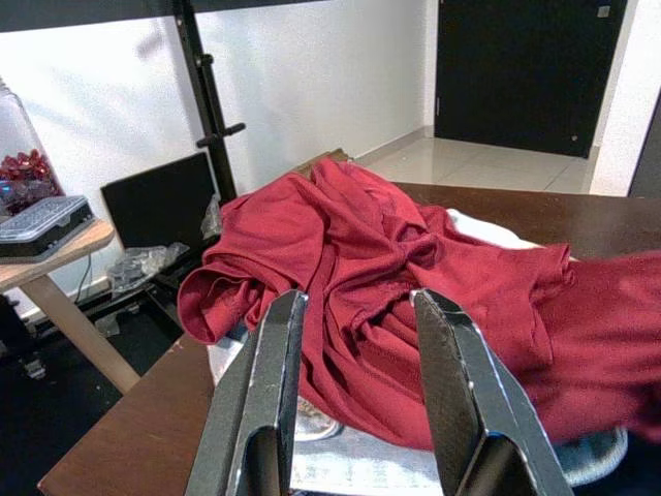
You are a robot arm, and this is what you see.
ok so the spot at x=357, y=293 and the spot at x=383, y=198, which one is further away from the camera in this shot spot at x=383, y=198
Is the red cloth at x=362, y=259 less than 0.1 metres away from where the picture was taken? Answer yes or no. no
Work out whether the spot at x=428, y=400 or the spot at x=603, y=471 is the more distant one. spot at x=603, y=471
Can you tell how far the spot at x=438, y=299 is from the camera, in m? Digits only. 0.10
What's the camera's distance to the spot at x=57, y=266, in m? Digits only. 0.73
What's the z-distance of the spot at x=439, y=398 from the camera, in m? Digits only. 0.09
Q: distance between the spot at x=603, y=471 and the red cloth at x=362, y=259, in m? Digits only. 0.18
